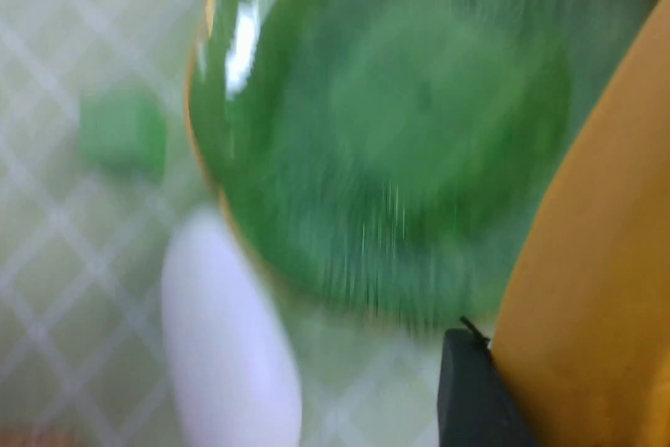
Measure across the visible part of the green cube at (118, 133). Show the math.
Real size ≈ 4.5 cm
Endpoints: (79, 133), (167, 133)
Size in pixels = 167 - 79 = 88 px
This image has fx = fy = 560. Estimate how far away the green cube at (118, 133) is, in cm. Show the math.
Distance from the camera = focal length × real size / size in pixels = 560 × 4.5 / 88 = 28.6 cm
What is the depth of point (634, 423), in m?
0.079
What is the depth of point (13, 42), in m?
0.332
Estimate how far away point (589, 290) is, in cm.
7.9
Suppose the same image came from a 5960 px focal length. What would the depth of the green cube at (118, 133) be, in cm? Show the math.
Distance from the camera = focal length × real size / size in pixels = 5960 × 4.5 / 88 = 304.8 cm
